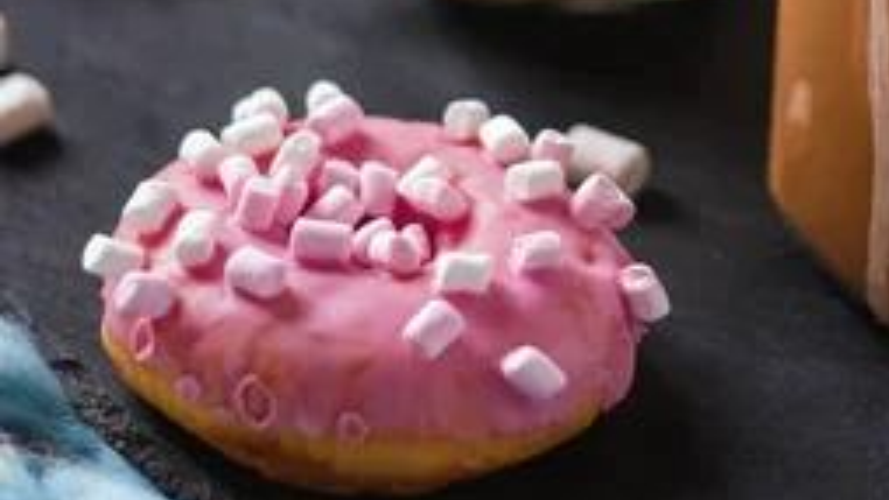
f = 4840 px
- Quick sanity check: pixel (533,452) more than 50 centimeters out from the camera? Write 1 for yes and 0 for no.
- 1
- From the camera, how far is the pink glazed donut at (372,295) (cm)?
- Estimated at 83.4 centimeters.
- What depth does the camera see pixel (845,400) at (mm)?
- I'd estimate 858 millimeters.
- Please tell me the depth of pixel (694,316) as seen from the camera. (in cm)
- Pixel (694,316) sits about 87.9 centimeters away.
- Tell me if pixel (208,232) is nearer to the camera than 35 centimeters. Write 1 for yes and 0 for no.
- 0
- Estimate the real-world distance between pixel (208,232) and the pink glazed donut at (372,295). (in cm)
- Approximately 3.3 centimeters.
